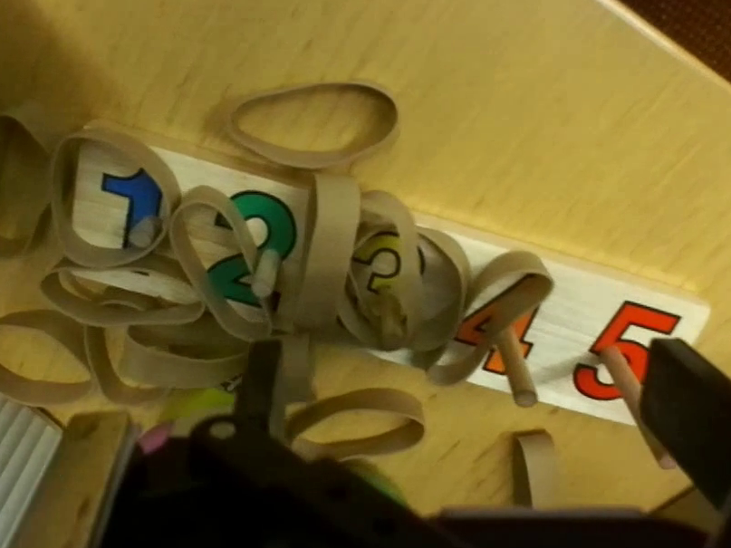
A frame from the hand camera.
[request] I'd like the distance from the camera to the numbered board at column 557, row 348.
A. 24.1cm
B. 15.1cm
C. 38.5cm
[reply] A
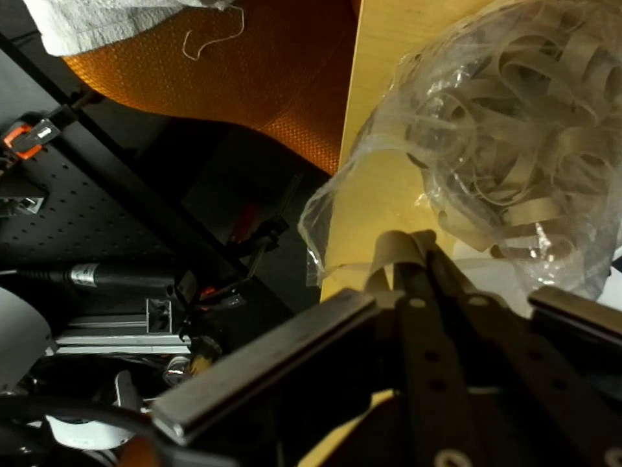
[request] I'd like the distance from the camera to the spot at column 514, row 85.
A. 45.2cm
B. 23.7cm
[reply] B
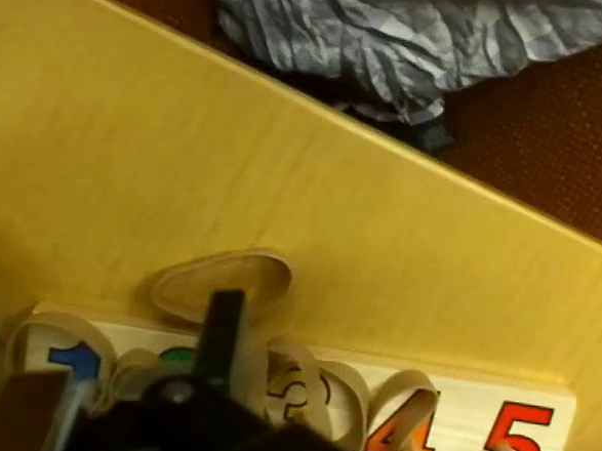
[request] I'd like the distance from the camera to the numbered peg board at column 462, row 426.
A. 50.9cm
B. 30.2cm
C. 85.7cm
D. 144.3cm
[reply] B
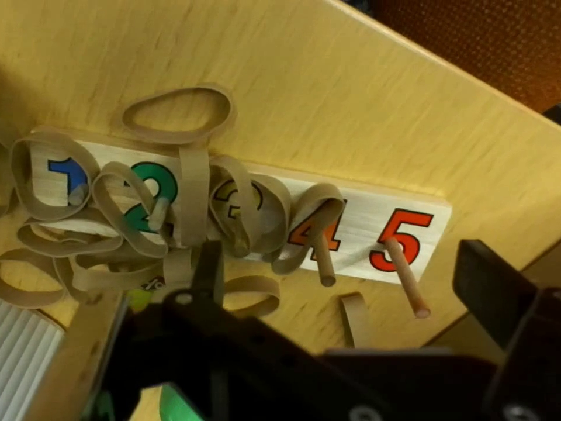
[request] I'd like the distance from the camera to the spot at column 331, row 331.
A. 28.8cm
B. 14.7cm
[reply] A
